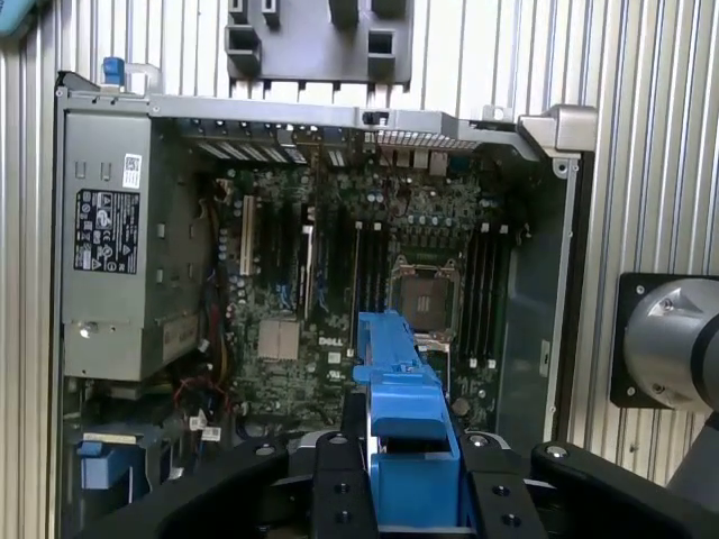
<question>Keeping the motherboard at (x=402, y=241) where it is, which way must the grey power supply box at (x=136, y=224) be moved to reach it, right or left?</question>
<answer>right</answer>
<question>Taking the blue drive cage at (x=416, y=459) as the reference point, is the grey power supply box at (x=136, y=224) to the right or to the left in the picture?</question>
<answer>left</answer>
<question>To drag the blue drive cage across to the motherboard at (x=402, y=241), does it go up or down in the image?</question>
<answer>up</answer>
